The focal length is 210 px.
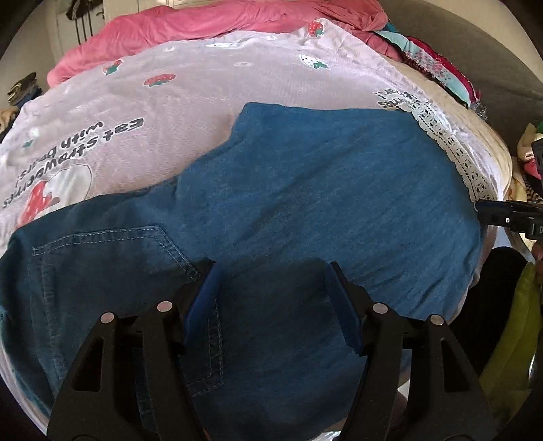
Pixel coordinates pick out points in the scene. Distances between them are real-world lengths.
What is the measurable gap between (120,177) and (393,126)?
283 mm

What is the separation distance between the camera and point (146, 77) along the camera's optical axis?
26.3cm

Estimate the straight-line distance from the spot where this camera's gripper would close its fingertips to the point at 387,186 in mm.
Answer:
109

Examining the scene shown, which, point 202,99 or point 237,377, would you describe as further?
point 202,99

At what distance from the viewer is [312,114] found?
17.5cm

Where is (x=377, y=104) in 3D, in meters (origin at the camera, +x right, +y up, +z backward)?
(0.166, 0.174, -0.261)

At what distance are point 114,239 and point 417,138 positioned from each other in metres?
0.303

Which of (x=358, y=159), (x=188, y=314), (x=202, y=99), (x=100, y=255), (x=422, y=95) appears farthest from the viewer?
(x=422, y=95)

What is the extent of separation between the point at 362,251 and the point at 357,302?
4.6 centimetres

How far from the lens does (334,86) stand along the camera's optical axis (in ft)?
0.908

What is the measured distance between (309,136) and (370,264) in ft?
0.354

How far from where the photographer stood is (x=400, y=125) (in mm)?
200

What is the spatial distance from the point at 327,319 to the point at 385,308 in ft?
0.120

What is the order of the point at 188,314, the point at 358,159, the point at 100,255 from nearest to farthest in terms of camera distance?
the point at 188,314, the point at 100,255, the point at 358,159

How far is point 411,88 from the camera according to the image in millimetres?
353

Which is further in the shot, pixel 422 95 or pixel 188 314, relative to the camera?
pixel 422 95

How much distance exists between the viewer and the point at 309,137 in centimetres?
15.8

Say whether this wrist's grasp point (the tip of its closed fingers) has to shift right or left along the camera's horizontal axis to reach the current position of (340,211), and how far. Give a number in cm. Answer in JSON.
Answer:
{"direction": "right", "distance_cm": 4.4}

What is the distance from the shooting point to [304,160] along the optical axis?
0.478ft

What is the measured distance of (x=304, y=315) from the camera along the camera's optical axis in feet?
0.318

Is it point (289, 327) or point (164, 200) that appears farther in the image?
point (164, 200)

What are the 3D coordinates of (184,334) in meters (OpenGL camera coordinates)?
(-0.031, -0.042, -0.061)

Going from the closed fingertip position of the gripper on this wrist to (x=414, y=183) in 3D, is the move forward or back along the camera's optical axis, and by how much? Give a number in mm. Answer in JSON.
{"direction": "forward", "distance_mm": 21}

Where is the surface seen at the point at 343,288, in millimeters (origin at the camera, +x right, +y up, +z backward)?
(32, -32, -85)

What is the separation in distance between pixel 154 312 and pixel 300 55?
0.498m

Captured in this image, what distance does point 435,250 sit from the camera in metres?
0.119

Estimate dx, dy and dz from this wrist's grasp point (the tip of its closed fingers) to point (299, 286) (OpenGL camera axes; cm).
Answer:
(1.5, -0.2, 2.6)
